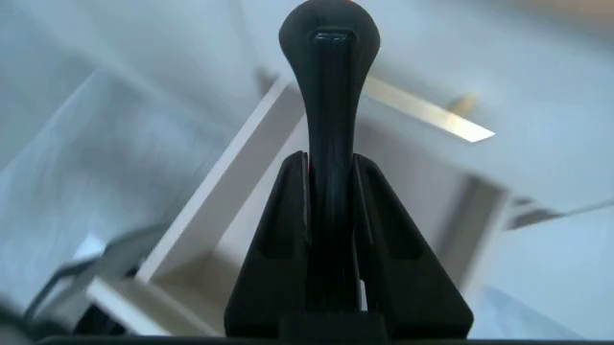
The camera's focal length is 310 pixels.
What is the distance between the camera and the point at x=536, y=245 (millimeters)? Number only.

396

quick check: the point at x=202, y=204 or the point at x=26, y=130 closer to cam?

point at x=202, y=204

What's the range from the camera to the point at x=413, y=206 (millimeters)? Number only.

534

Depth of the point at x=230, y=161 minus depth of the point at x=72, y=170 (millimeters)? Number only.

-629

